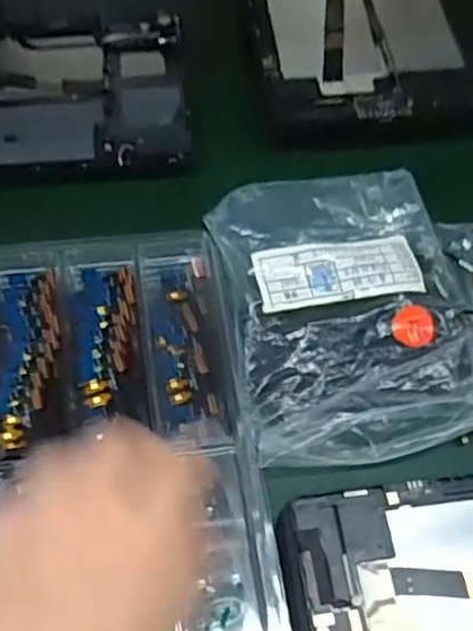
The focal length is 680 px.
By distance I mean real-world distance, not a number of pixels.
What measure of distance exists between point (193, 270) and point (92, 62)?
20.4 centimetres

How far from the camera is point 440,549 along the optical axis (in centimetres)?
82.7

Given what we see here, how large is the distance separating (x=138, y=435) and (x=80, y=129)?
29.5 centimetres

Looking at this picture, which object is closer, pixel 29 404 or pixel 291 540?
pixel 291 540

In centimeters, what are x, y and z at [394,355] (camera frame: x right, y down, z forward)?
(8.8, 2.3, 37.7)

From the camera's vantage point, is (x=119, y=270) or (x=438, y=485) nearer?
(x=438, y=485)

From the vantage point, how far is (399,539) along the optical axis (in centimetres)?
85.1

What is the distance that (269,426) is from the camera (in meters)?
0.355

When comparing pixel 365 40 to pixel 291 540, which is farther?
pixel 365 40

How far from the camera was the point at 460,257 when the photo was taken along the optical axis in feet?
1.402

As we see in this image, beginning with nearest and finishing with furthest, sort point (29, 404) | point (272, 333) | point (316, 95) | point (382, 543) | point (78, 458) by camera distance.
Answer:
point (78, 458), point (382, 543), point (29, 404), point (272, 333), point (316, 95)

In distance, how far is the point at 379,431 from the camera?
0.361 m

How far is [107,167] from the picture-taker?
0.459 metres

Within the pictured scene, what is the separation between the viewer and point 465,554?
808 millimetres

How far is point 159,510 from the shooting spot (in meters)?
0.214

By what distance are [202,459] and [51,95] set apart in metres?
0.298

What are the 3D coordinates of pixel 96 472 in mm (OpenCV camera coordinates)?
(-47, 53, 224)

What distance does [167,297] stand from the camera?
0.400 metres

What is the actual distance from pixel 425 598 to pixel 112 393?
18.2 centimetres

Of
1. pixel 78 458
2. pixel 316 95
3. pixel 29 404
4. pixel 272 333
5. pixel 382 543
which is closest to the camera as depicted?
pixel 78 458

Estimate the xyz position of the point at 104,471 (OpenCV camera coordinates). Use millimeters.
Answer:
(-45, 53, 225)

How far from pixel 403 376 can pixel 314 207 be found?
0.126m

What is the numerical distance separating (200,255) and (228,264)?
0.023 metres
